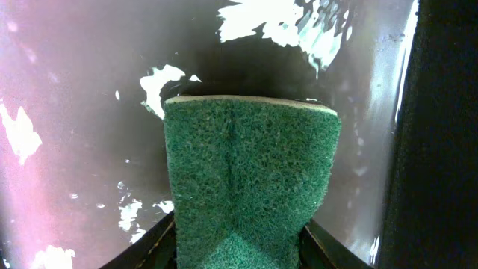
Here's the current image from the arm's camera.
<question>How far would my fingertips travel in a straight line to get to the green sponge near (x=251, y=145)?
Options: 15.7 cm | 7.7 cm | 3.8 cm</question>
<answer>3.8 cm</answer>
